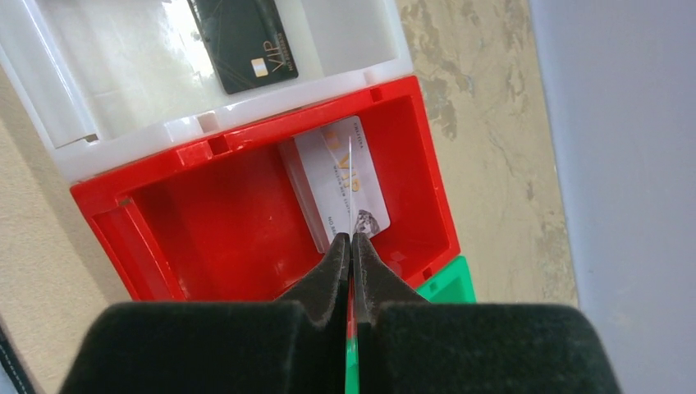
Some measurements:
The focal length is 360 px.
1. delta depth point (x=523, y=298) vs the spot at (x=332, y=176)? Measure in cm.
Approx. 19.0 cm
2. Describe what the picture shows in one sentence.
A black gripper points down at a red bin holding a white card with gold lettering, next to a white bin with a black card in it and a partly hidden green bin.
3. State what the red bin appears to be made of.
The red bin appears to be made of plastic.
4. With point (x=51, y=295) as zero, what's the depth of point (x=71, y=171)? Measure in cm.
Approx. -2.4 cm
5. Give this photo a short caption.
Cards in colored bins below a gripper
